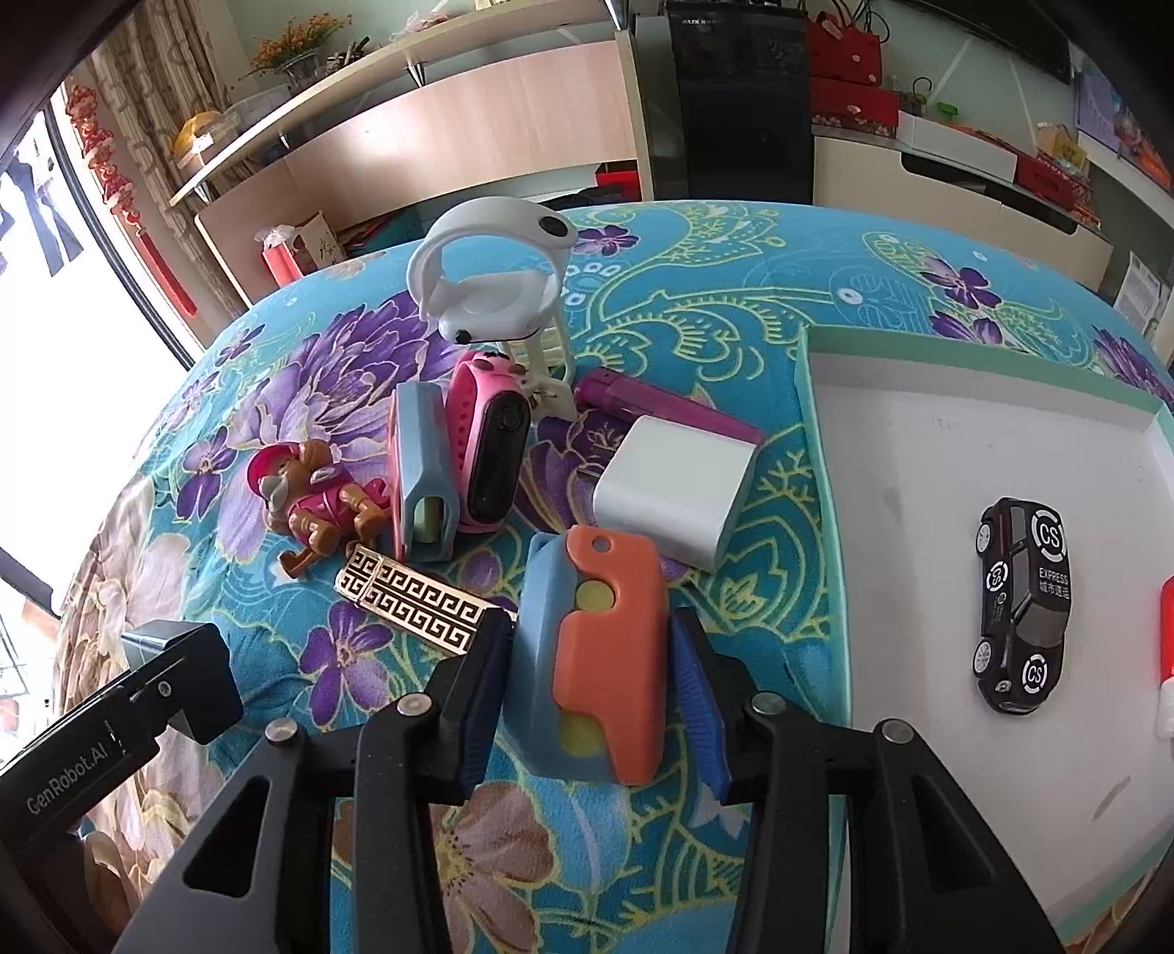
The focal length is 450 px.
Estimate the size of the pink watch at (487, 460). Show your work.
Actual size ~ 6.3 cm
Opposite edges: (487, 351), (487, 532)
Size in the image = 532 - 351 = 181 px
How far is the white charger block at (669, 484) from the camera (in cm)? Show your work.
Actual size ~ 4.3 cm
Opposite edges: (610, 462), (737, 511)
Size in the image = sqrt((737 - 610)**2 + (511 - 462)**2) = 136 px
Depth = focal length * actual size / size in the image = 450 * 4.3 / 136 = 14.2 cm
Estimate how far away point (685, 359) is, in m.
0.196
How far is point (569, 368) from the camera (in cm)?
19.9
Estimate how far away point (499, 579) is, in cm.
15.5
